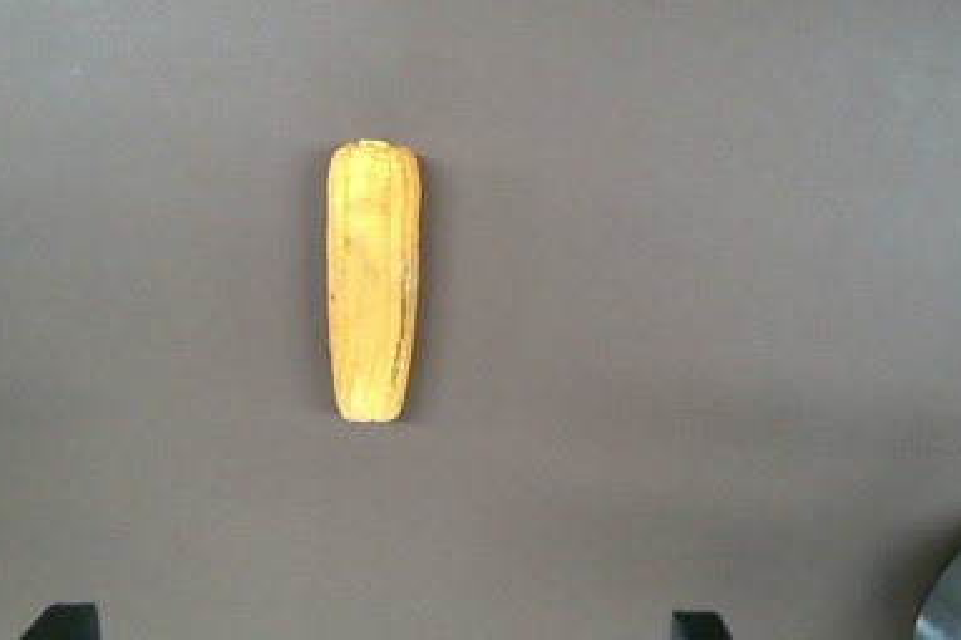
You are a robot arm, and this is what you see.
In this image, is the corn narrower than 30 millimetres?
No
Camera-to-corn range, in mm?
509 millimetres
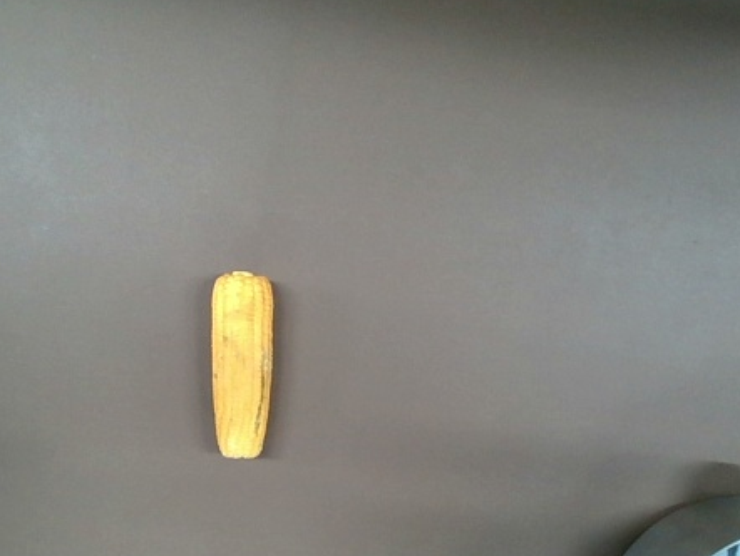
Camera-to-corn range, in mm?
514 millimetres
